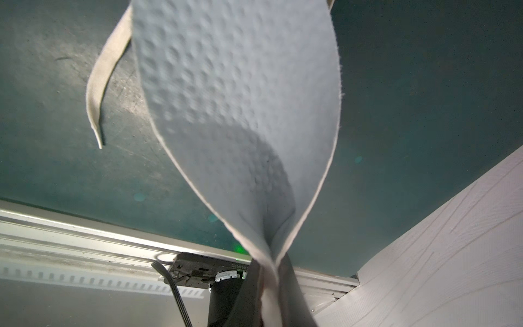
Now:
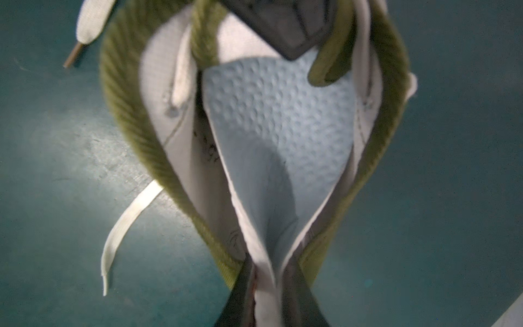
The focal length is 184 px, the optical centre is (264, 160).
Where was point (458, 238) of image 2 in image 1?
[450, 117]
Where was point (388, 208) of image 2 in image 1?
[388, 85]
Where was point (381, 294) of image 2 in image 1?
[369, 169]
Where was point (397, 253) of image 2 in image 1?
[389, 132]
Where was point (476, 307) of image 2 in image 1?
[448, 179]
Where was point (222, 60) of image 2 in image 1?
out of view
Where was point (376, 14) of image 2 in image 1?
moved
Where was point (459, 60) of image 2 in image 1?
out of view
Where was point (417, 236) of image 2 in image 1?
[412, 115]
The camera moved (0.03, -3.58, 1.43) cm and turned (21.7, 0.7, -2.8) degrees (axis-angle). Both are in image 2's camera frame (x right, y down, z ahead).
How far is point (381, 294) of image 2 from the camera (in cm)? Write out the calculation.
Match in image 1: (369, 169)
Lens distortion: small, but non-square pixels can throw off triangulation
Estimated depth ≈ 21.3 cm
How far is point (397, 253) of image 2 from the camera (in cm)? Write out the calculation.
Match in image 1: (389, 132)
Lens distortion: small, but non-square pixels can throw off triangulation
Estimated depth ≈ 20.3 cm
